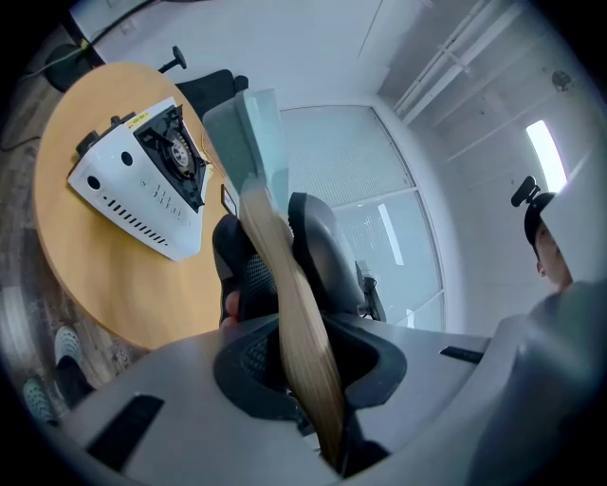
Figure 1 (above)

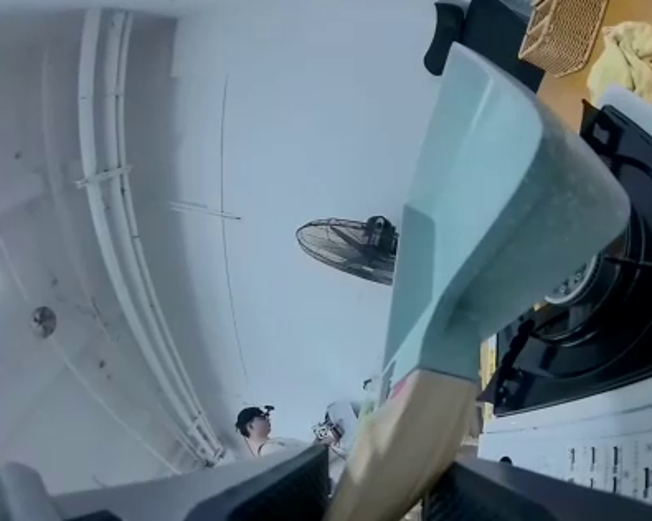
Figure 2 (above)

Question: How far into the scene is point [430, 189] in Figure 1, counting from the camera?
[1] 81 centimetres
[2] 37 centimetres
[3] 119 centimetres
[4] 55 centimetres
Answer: 3

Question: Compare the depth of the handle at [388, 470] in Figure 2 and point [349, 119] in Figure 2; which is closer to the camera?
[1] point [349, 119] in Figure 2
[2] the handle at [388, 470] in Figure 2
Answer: 2

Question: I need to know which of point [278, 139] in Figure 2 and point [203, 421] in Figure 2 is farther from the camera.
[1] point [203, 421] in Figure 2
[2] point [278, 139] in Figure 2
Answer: 1

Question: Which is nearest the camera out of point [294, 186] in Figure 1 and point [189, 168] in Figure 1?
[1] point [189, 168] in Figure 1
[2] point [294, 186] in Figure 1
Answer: 1

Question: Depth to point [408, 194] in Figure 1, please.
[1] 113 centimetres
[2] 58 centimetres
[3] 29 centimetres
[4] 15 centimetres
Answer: 1

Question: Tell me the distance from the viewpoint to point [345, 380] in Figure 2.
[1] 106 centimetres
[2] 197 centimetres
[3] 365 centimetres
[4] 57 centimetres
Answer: 2

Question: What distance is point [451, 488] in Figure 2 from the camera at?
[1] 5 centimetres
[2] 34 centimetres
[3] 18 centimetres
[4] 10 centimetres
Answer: 1

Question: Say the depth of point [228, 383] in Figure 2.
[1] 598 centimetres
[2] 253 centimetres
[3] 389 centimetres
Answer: 2

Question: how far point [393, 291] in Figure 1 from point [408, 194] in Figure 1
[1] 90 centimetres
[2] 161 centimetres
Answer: 1

